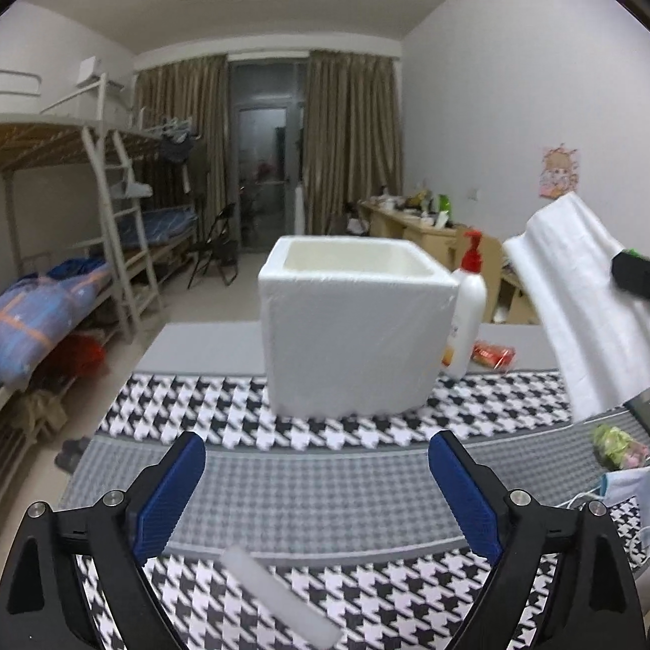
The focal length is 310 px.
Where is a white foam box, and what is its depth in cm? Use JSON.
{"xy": [356, 314], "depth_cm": 26.4}
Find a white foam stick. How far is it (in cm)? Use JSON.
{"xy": [281, 601], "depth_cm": 16.3}
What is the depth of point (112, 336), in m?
1.93
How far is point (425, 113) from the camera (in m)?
2.34
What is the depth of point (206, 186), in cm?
313.7
